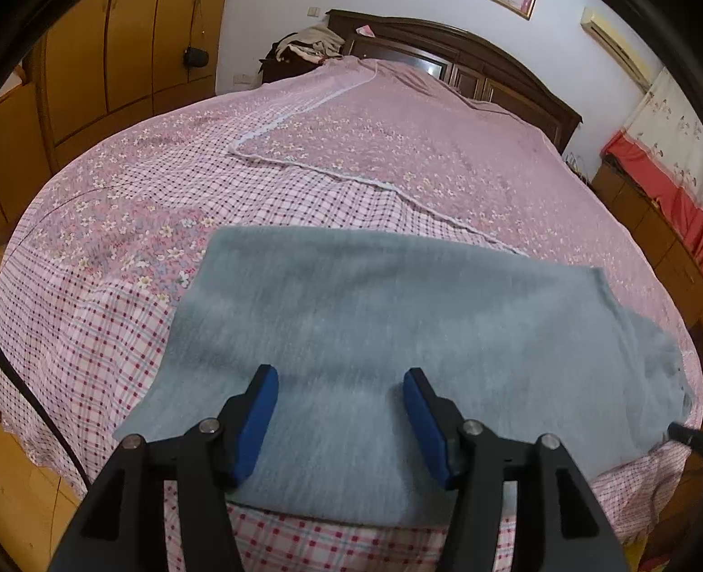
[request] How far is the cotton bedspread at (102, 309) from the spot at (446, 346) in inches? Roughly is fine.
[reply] roughly 8 in
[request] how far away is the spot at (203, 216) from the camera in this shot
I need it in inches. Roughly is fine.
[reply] roughly 7 in
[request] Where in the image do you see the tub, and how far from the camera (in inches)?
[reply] not in frame
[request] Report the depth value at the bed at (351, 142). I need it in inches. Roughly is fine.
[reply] roughly 13 in
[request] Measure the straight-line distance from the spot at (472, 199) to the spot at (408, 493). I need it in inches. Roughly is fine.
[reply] roughly 12 in
